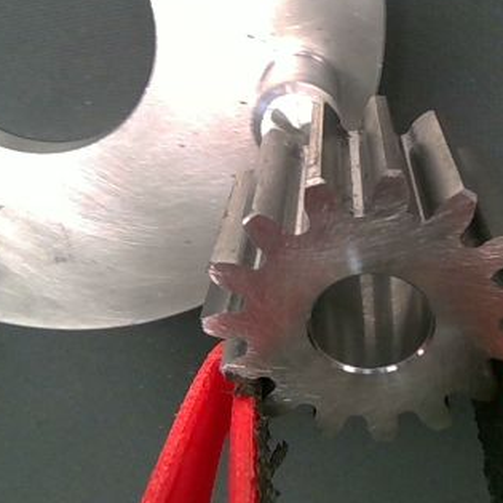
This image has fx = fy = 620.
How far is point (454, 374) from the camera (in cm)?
7.8
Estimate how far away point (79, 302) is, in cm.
14.0
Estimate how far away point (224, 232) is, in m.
0.07
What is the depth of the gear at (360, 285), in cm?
8.1
